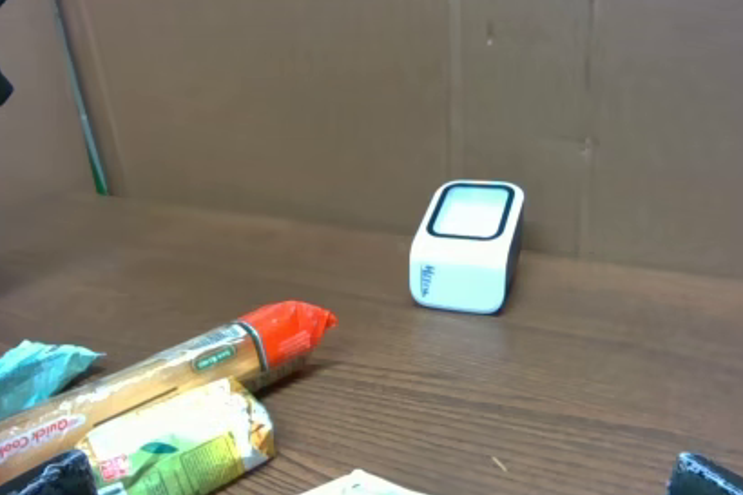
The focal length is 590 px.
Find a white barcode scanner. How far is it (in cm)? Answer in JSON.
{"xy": [464, 247], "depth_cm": 52.3}
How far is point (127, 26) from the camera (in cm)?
89.0
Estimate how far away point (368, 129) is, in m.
0.716
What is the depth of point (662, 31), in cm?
51.6
